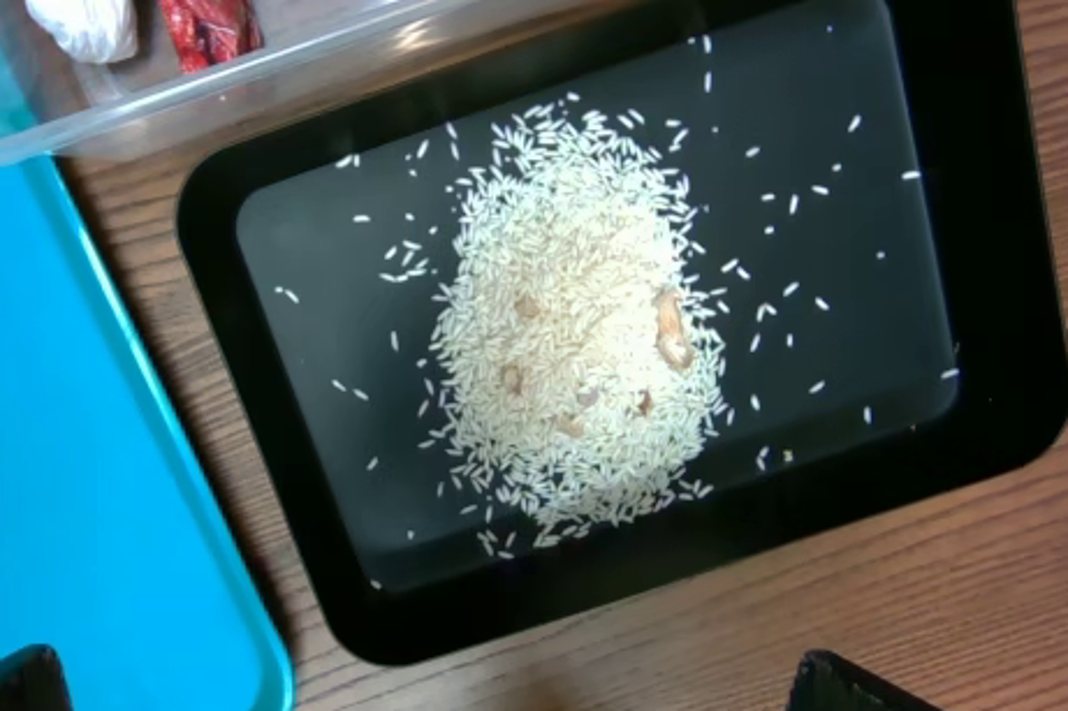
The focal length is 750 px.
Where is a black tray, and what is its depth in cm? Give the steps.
Position in the image: (988, 276)
Endpoints: (252, 426), (1037, 166)
Size in the image = sqrt((1037 - 252)^2 + (426 - 166)^2) = 827 px
Physical size ≈ 28.3 cm
Depth = focal length * physical size / size in the image = 750 * 28.3 / 827 = 25.7 cm
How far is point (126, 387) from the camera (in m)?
0.284
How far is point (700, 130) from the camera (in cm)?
27.0
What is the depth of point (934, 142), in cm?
26.9
